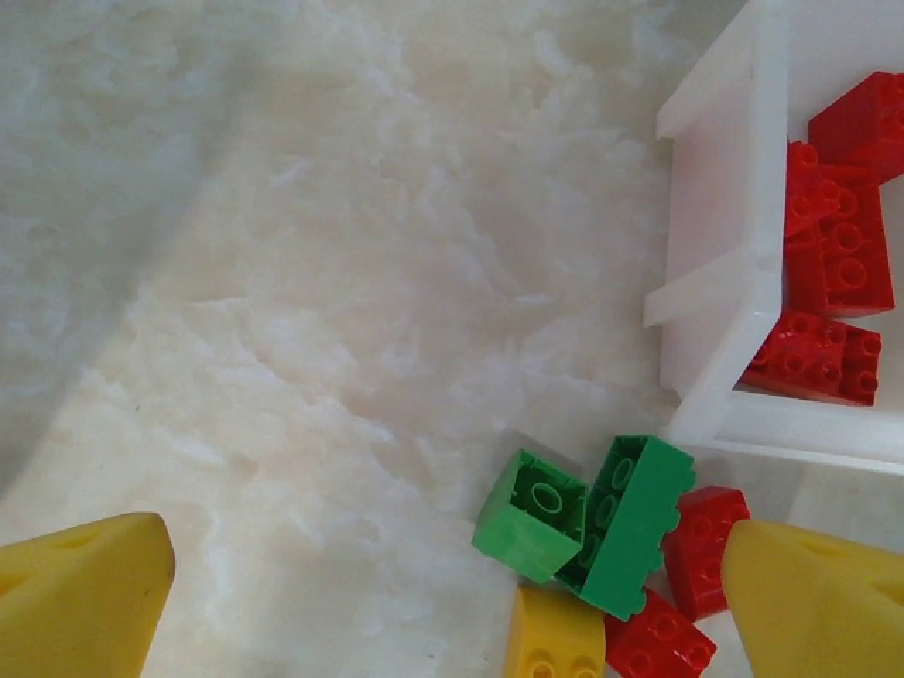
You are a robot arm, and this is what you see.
> Starting a slow downward pan at the top of the picture, which would a viewer see before the other: the yellow brick @ x=557, y=636 or the green lego @ x=528, y=528?
(1) the green lego
(2) the yellow brick
1
> Which of the red lego @ x=657, y=643 or the green lego @ x=528, y=528 would a wiper moving downward from the image's top border reach sooner?
(1) the green lego
(2) the red lego
1
> If the robot was trying to centre the red lego @ x=657, y=643, did its aim overshoot to the right?
(1) no
(2) yes
1
